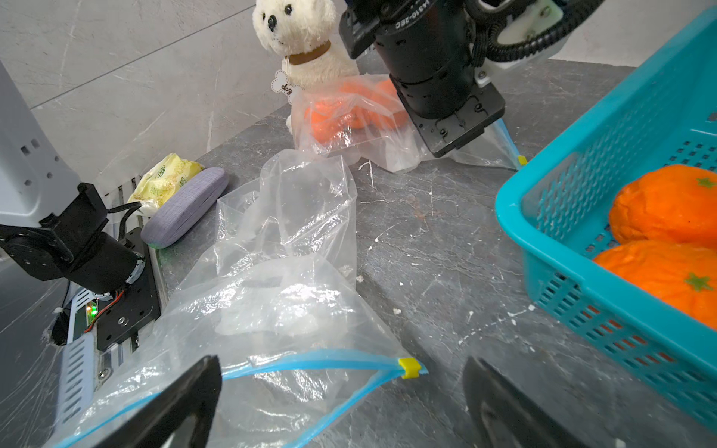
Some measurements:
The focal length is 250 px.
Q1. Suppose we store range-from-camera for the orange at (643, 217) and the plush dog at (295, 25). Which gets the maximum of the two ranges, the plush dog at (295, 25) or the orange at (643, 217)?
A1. the plush dog

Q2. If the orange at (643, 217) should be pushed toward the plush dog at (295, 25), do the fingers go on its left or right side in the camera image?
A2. right

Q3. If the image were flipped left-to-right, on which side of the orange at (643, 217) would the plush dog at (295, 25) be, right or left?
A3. right

